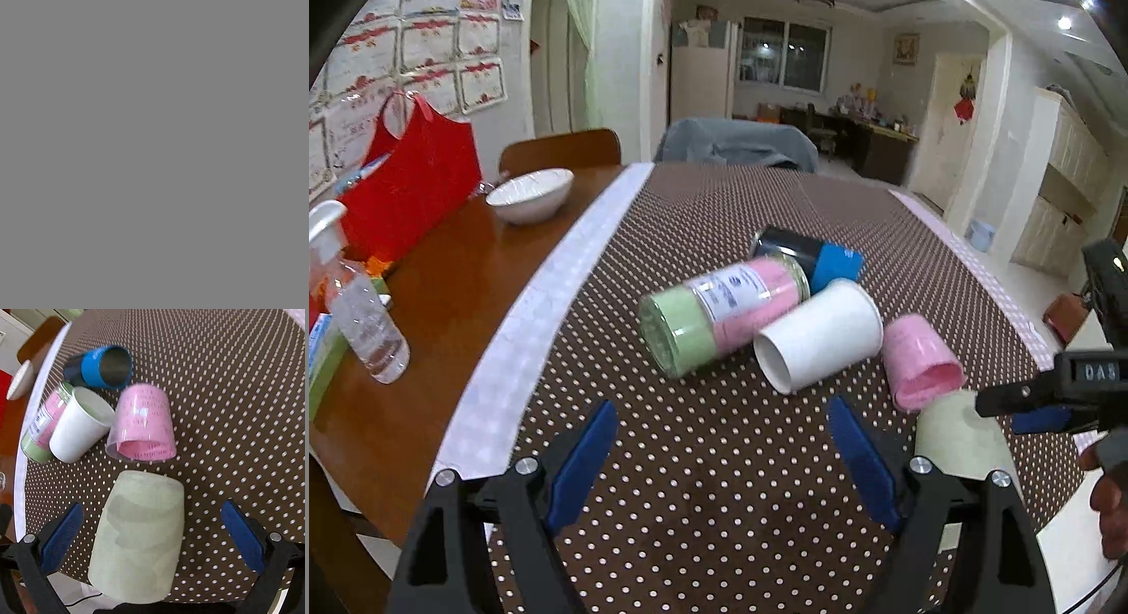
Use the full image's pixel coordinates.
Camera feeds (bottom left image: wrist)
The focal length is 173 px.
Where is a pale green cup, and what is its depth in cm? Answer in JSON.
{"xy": [140, 535], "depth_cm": 11.3}
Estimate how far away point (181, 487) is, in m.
0.139
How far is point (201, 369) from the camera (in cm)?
19.5
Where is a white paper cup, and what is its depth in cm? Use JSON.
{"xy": [78, 428], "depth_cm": 18.8}
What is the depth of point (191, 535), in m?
0.155
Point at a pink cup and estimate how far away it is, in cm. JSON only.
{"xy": [143, 426], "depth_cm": 14.5}
